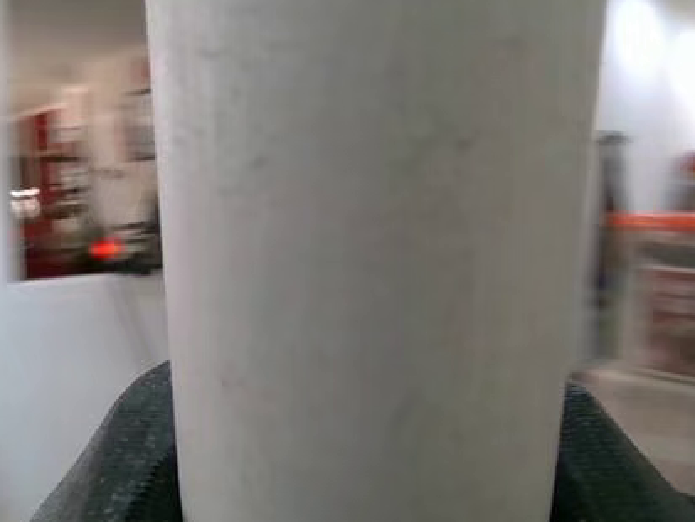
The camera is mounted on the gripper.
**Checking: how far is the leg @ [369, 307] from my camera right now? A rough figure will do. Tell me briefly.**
Close to 5cm.

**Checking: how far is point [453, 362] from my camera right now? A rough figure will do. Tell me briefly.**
Close to 5cm.

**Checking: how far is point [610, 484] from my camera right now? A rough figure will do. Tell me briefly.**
Close to 6cm.

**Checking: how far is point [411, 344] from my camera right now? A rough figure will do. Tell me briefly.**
Close to 5cm.

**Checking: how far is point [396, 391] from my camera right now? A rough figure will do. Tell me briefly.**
Close to 5cm.

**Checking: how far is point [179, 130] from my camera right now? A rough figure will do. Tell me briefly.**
Close to 6cm.

